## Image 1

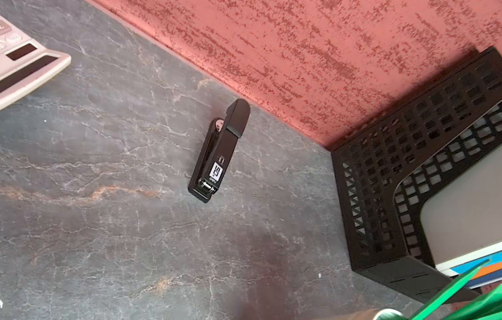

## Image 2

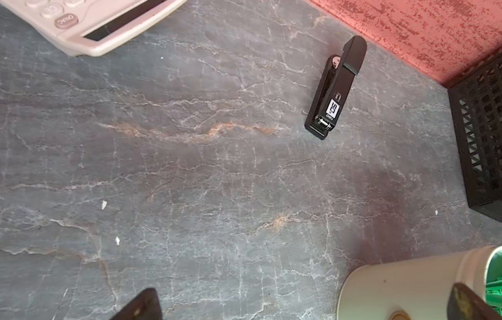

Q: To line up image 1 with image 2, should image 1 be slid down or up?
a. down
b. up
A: b.
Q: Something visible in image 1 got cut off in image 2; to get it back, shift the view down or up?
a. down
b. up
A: b.
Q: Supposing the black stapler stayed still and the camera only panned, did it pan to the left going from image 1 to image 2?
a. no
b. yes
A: b.
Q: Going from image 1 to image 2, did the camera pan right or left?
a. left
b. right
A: a.
